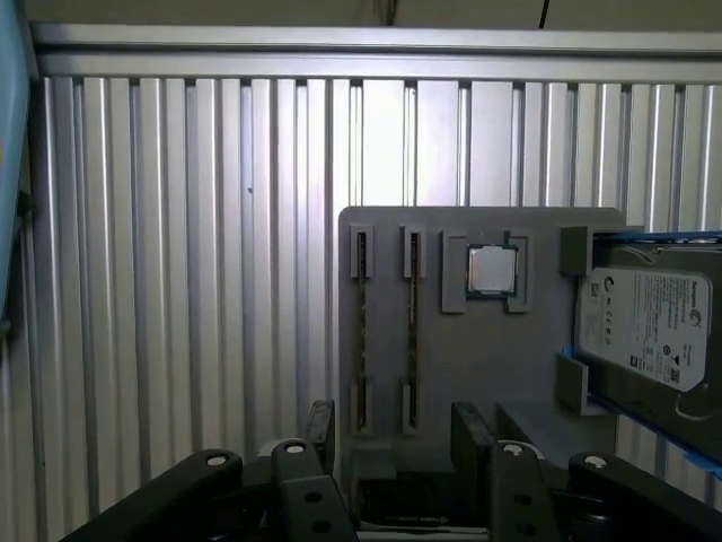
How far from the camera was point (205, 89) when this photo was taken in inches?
12.50

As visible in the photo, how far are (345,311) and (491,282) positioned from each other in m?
0.105

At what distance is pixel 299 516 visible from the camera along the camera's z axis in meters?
0.080

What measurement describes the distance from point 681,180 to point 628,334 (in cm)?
14.7

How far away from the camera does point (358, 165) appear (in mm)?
323

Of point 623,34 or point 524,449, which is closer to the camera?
point 524,449

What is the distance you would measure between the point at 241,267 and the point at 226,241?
22mm

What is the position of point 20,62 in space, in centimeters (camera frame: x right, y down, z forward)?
(-21.6, -13.5, 28.0)

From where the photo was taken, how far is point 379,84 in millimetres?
319

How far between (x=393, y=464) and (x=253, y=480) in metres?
0.227

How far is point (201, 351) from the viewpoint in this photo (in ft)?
1.082

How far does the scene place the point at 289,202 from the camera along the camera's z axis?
1.061 feet

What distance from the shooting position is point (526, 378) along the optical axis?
12.87 inches

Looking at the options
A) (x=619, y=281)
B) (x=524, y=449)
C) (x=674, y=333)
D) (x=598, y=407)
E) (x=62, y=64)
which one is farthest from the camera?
(x=62, y=64)

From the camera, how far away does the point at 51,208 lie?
0.321 meters

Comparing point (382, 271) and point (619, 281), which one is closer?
point (619, 281)

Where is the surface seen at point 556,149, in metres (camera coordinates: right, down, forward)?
(0.142, -0.092, 0.323)

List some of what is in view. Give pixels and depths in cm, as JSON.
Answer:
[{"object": "small silver chip", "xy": [491, 269], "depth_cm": 31.0}, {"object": "ram", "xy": [413, 328], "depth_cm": 32.1}, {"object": "grey parts holder", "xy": [484, 374], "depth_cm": 32.6}]
